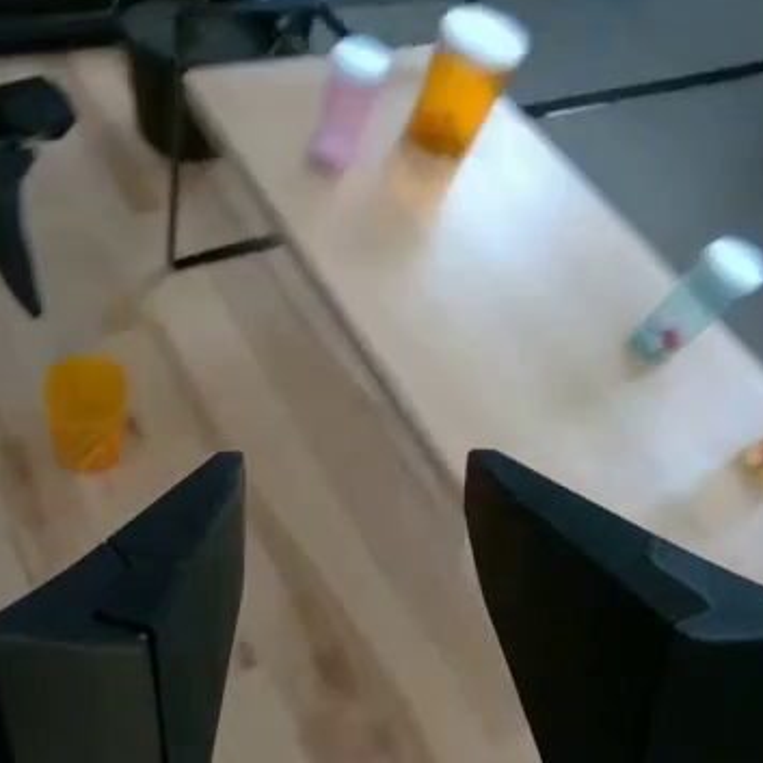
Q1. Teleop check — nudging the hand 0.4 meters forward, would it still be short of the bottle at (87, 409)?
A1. No

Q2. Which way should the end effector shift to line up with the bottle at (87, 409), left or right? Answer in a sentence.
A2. The lateral correction needed for the bottle at (87, 409) is to the left.

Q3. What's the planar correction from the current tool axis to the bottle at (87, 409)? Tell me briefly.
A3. It's 0.123 meters to the left and 0.091 meters down.

